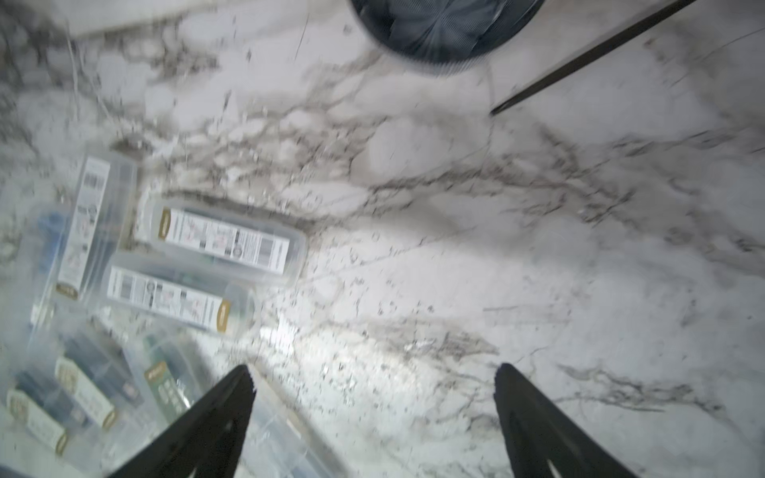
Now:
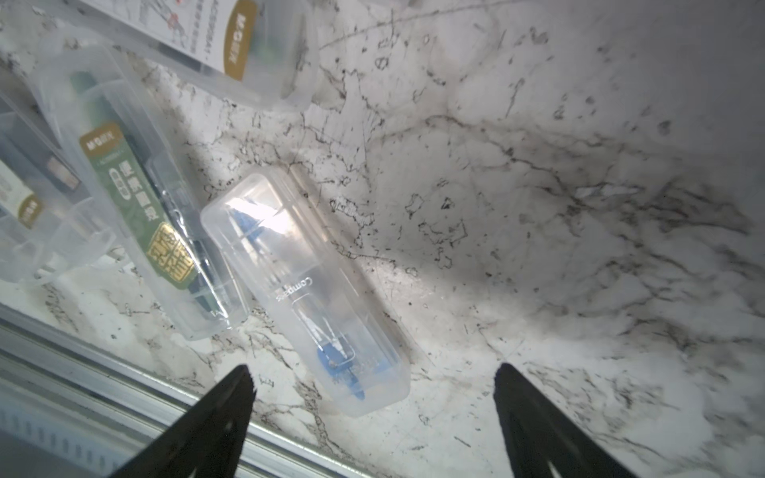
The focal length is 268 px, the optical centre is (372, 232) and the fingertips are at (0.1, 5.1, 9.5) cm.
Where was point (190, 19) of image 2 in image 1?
[201, 311]
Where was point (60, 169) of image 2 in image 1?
[129, 389]
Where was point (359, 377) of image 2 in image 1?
out of view
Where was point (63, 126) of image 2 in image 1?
[135, 364]
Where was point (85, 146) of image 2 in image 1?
[147, 376]
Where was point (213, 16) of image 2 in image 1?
[211, 308]
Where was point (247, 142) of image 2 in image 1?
[232, 352]
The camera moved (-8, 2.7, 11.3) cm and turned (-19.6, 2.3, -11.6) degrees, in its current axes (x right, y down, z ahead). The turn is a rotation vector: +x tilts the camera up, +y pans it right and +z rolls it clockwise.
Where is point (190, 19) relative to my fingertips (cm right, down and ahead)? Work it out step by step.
Same point in image 1: (201, 311)
Lens distortion: small, but non-square pixels can throw off triangulation
Estimated depth ≈ 9.6 cm
Right of the camera ≈ -6.5 cm
Down from the camera ≈ -7.1 cm
From the fingertips = (right, down, depth) - fingertips = (-6.5, -7.1, 9.6) - (0.1, 5.1, 9.5) = (-6.6, -12.2, 0.1) cm
Would closing now pinch that exact spot? no
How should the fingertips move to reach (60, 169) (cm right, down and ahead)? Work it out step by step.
Same point in image 1: (129, 389)
Lens distortion: small, but non-square pixels can throw off triangulation
Estimated depth ≈ 13.1 cm
Right of the camera ≈ -15.3 cm
Down from the camera ≈ -2.8 cm
From the fingertips = (right, down, depth) - fingertips = (-15.3, -2.8, 13.1) - (0.1, 5.1, 9.5) = (-15.4, -7.9, 3.6) cm
Would closing now pinch that exact spot? no
